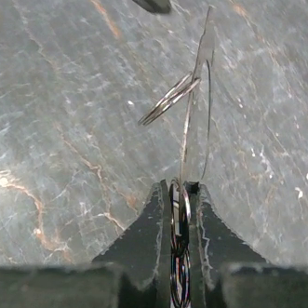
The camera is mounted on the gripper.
Q: Is point (248, 227) out past 20 cm from the camera? True or false?
A: True
Q: Depth reading at point (220, 34)? Tell me briefly.
A: From the viewpoint of this photo, point (220, 34) is 49.0 cm away.
Q: hey which is further back, point (287, 85) or point (91, 171)
Tell me briefly.
A: Between point (287, 85) and point (91, 171), the object deeper in the scene is point (287, 85).
Q: Give the 3D distance separating point (128, 142) and point (248, 227). Tell me briefly.
A: The straight-line distance between point (128, 142) and point (248, 227) is 15.8 cm.
Q: Checking: how far is point (64, 106) from point (287, 85)? Tell me briefly.
A: Straight-line distance, point (64, 106) to point (287, 85): 27.1 cm.
Q: Find the depth of point (212, 96). Tell me briefly.
A: Point (212, 96) has a depth from the camera of 46.4 cm.
Q: What's the camera depth reading for point (64, 106)? Tell me briefly.
A: From where the picture was taken, point (64, 106) is about 42.1 cm away.
